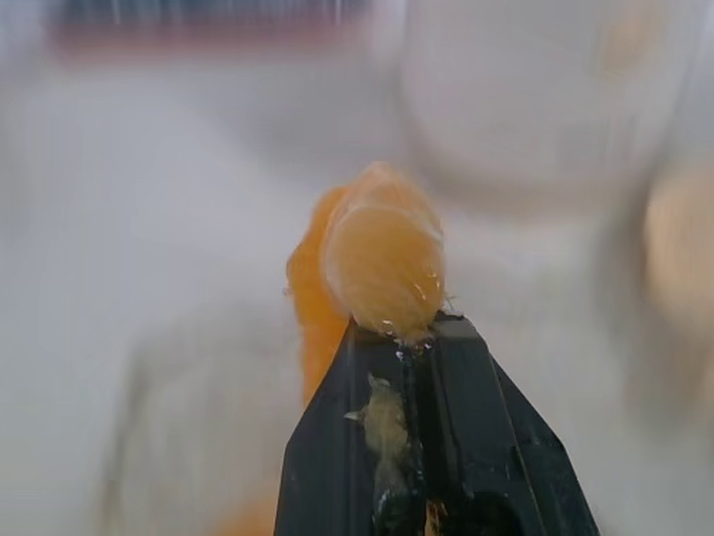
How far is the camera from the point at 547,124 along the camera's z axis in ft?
0.765

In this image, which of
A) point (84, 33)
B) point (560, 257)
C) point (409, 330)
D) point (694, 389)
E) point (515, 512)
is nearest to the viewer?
point (515, 512)

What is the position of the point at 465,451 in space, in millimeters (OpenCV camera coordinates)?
(12, 20, 62)

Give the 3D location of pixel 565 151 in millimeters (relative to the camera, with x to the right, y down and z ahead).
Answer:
(89, -50, 242)

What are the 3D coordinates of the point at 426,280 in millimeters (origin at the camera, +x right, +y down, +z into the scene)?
(10, 2, 82)

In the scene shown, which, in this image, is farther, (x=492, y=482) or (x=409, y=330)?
(x=409, y=330)

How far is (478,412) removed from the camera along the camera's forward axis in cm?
6.6

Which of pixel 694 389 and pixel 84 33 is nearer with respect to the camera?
pixel 694 389

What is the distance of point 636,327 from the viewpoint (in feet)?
0.742

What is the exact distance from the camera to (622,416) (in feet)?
0.665

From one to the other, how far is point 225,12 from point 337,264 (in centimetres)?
35.2

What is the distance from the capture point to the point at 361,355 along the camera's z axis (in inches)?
3.00

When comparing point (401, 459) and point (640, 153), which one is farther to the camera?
point (640, 153)

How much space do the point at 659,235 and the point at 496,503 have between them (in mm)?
207

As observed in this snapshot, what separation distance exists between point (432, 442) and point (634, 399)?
17.2 cm

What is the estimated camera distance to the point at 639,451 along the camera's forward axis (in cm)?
19.5

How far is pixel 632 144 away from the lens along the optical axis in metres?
0.252

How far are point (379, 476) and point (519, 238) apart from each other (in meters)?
0.223

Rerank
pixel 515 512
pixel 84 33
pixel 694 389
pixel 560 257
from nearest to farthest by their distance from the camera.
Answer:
pixel 515 512 → pixel 694 389 → pixel 560 257 → pixel 84 33

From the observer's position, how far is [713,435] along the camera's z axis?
0.195 m

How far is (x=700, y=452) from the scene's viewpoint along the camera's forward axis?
0.192m
